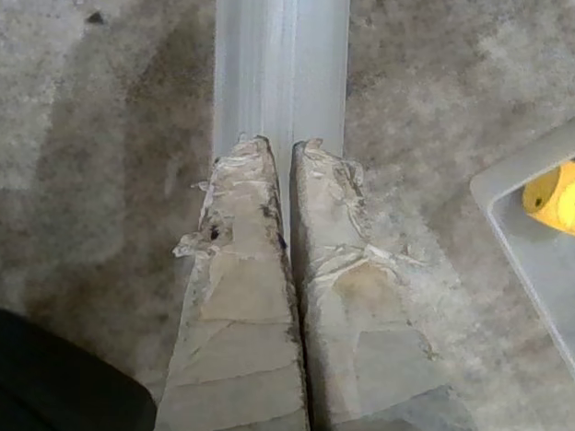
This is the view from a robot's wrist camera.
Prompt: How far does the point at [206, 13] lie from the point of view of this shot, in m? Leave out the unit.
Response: 0.446

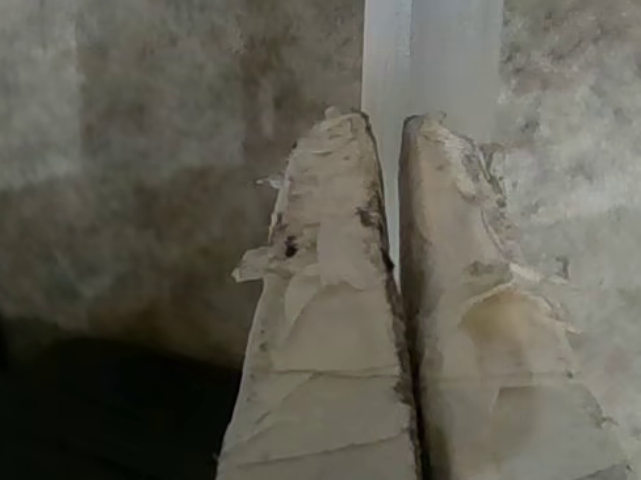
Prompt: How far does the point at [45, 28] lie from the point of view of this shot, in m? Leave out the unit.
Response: 0.468

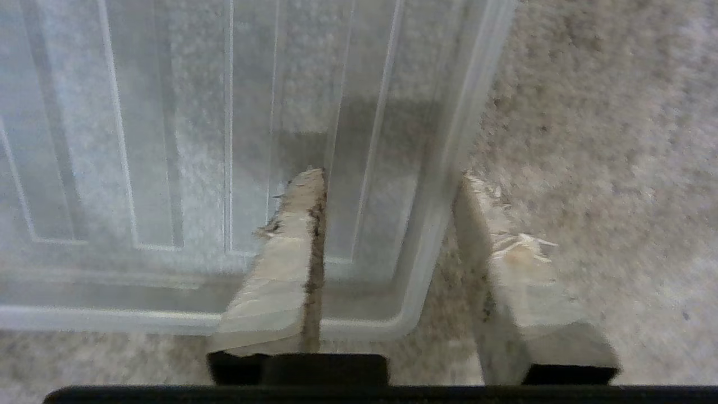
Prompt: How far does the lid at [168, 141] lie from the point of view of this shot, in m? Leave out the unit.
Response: 0.128

